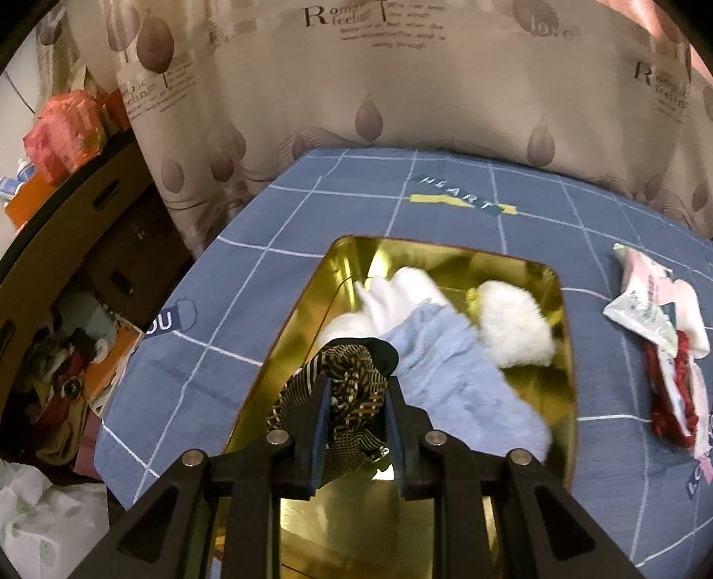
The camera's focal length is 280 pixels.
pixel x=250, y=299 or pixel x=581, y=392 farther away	pixel x=250, y=299
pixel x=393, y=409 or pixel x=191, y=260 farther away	pixel x=191, y=260
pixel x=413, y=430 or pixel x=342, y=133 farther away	pixel x=342, y=133
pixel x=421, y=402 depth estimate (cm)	13
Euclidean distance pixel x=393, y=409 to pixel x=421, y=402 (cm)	4
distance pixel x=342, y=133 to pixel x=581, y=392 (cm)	51
